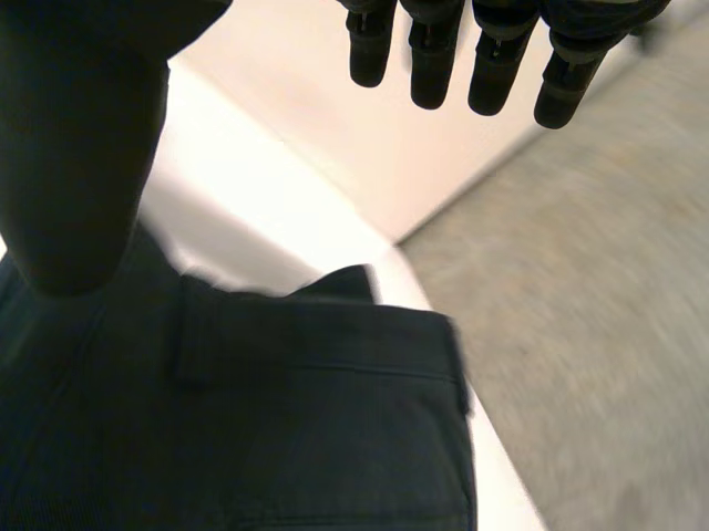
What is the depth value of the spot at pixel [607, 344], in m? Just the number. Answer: 0.612
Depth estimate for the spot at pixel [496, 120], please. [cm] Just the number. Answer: 82.2
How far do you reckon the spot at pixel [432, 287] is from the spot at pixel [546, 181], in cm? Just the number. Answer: 28.7
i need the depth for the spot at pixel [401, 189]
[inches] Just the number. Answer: 34.8
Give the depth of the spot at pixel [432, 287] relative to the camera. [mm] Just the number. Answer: 861
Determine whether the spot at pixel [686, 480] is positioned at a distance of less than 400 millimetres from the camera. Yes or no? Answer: No
